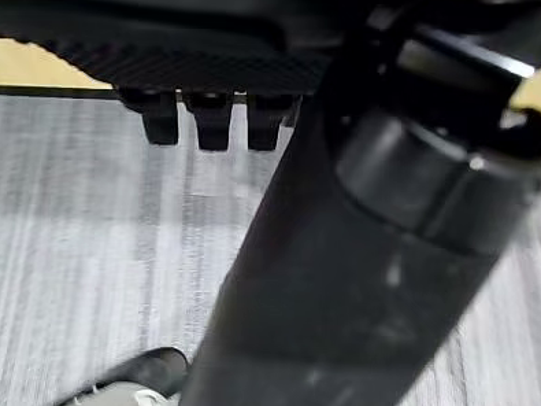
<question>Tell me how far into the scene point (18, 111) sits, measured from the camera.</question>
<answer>Around 66.5 centimeters.</answer>
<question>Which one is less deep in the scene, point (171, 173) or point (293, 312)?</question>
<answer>I'd say point (293, 312).</answer>
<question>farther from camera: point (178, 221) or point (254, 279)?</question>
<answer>Point (178, 221) is the farther one.</answer>
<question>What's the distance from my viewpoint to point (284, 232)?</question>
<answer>6.6 centimeters or so.</answer>
